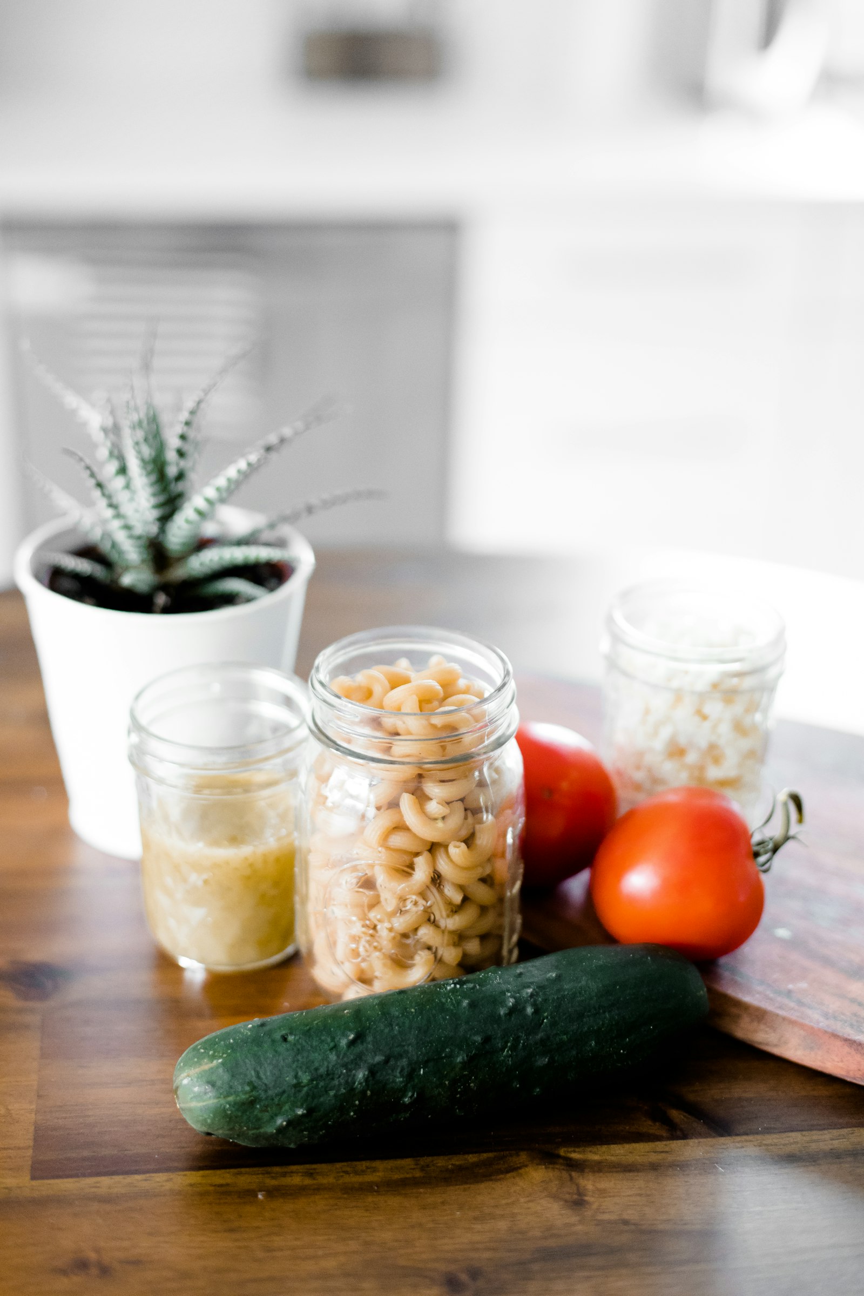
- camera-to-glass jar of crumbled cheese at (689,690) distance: 29.1 in.
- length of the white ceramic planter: 5.2 in.
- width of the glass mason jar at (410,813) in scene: 3.1 in.
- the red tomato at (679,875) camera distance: 26.3 in.
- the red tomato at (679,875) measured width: 2.5 in.
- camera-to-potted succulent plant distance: 29.9 in.
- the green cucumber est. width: 1.8 in.
